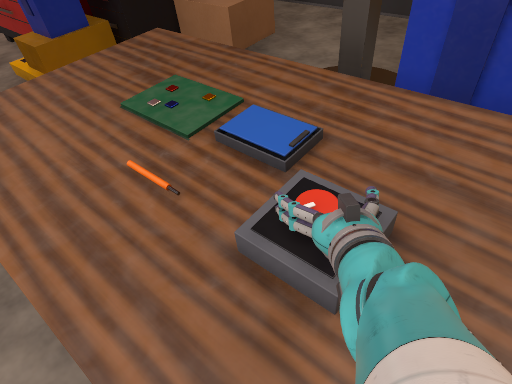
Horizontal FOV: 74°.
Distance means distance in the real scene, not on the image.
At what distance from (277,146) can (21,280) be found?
50.4cm

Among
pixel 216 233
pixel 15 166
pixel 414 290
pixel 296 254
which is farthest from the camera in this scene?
pixel 15 166

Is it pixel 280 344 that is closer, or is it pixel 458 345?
pixel 458 345

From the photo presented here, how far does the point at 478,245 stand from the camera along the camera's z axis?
1.709ft

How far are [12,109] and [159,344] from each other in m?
0.901

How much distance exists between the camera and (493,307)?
450 millimetres

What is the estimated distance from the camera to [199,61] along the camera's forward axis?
111.5cm

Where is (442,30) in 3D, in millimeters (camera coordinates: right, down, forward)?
(541, -468, 983)

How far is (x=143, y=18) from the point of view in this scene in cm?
325.0

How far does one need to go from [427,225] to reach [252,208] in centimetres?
29.5

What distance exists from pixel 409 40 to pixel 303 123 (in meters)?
0.587

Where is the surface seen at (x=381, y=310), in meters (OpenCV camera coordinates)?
(0.069, 0.066, 0.187)

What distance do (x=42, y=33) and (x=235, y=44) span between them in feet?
5.536

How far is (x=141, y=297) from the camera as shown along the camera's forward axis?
19.95 inches

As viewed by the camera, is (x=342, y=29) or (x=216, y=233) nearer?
(x=216, y=233)

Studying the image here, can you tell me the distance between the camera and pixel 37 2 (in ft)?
8.896

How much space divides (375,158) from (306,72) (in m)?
0.424

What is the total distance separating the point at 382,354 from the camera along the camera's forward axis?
13.5cm

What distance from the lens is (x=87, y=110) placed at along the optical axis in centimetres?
94.0

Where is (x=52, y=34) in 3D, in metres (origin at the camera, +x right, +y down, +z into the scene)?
(-1.729, -1.338, 2.880)

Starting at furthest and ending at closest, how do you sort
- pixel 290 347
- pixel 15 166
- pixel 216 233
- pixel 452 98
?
pixel 452 98 → pixel 15 166 → pixel 216 233 → pixel 290 347

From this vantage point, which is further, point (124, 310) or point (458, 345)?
point (124, 310)

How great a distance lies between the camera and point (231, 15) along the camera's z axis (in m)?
3.047
